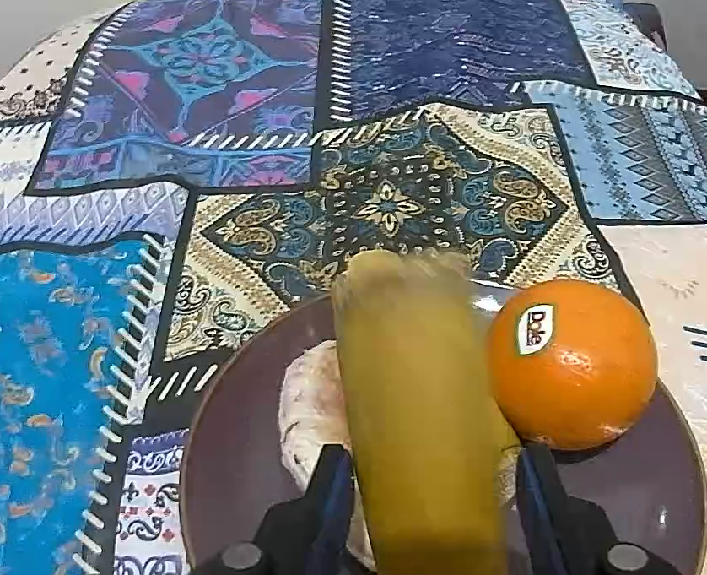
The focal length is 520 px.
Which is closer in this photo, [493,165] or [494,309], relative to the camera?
[494,309]

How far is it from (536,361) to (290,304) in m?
0.127

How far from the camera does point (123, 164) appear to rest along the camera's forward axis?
0.990 ft

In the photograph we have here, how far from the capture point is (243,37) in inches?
15.28

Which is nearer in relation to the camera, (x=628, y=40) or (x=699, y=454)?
(x=699, y=454)

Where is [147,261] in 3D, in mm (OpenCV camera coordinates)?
(-111, -15, 263)

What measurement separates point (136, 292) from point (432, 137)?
19.3 cm

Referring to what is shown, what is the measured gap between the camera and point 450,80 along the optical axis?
33.9 cm

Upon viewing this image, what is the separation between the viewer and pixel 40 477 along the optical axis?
0.184 meters

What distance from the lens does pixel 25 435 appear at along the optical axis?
0.196 metres

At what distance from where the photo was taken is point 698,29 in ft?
4.030

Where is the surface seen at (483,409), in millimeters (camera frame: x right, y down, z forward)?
(28, 27, 110)

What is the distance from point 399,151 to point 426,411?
22.5cm

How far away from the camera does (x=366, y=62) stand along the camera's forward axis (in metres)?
0.377

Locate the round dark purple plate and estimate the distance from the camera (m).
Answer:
(237,458), 0.178 m

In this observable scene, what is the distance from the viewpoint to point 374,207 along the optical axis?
28.1 cm

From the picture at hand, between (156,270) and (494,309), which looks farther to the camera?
(156,270)

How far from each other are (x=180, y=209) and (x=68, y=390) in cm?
12.3
